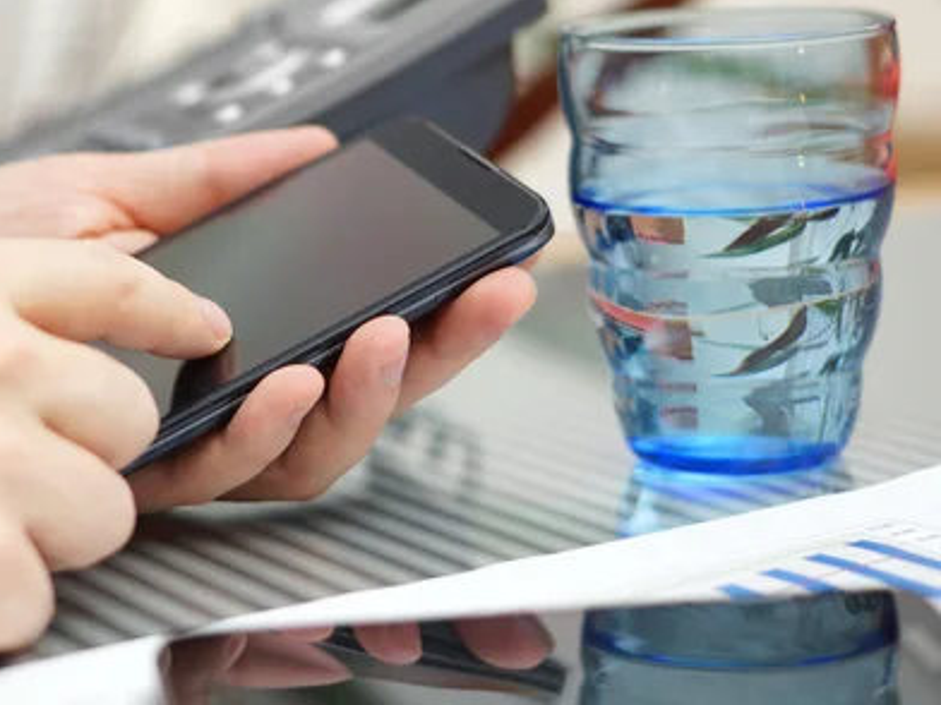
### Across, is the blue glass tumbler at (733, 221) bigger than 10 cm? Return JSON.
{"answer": false}

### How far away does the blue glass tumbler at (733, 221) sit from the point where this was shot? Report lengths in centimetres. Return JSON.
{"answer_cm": 59.8}

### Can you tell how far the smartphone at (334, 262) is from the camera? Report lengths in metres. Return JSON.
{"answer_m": 0.607}

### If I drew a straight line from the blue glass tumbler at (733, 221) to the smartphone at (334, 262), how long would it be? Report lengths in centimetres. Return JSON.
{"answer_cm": 9.7}

